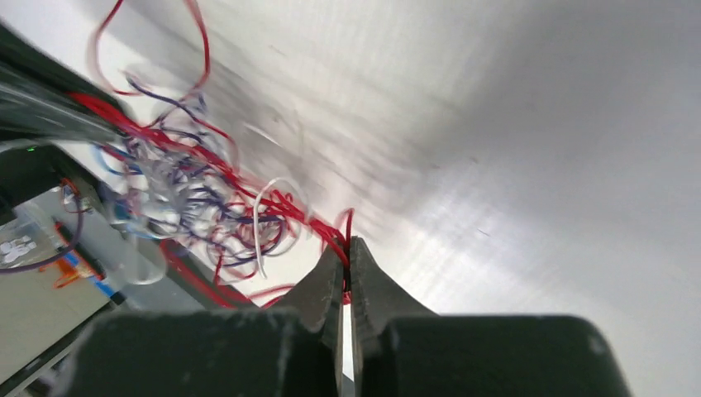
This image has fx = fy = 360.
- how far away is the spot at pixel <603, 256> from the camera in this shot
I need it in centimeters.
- 12.9 centimeters.
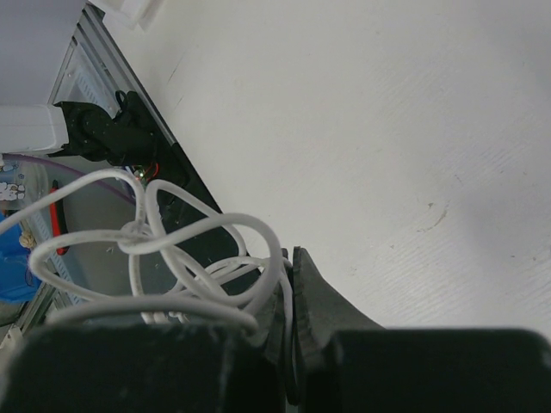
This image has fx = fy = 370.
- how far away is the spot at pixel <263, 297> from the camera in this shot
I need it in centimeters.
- 9.3 centimeters.
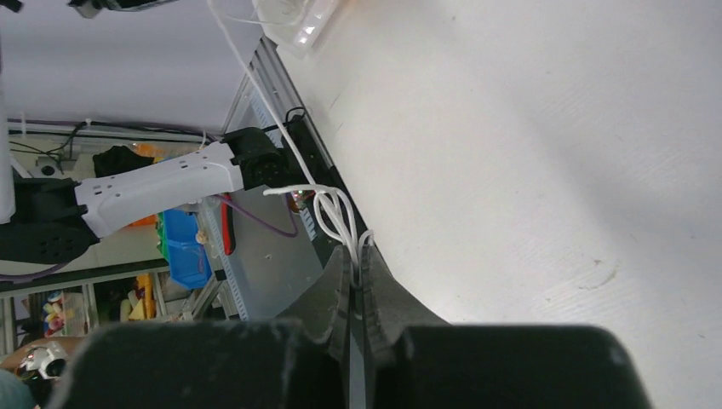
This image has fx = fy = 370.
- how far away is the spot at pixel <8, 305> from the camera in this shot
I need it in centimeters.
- 215.8 centimeters.
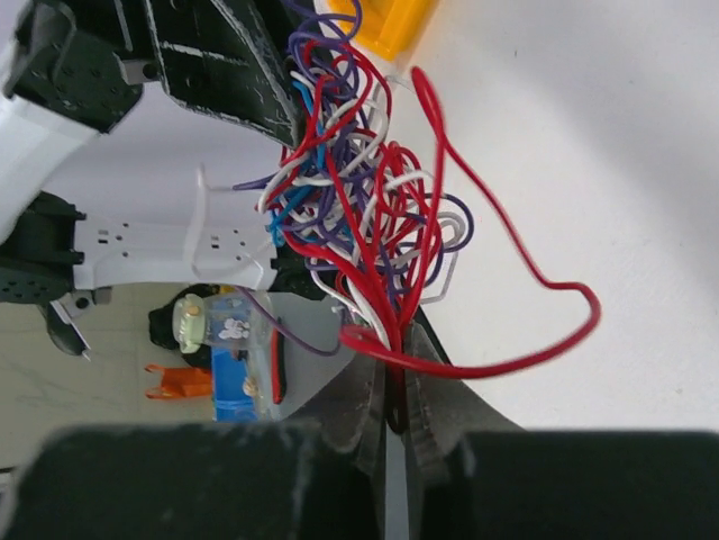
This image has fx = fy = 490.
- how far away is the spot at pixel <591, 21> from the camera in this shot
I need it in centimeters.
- 37.6 centimeters.
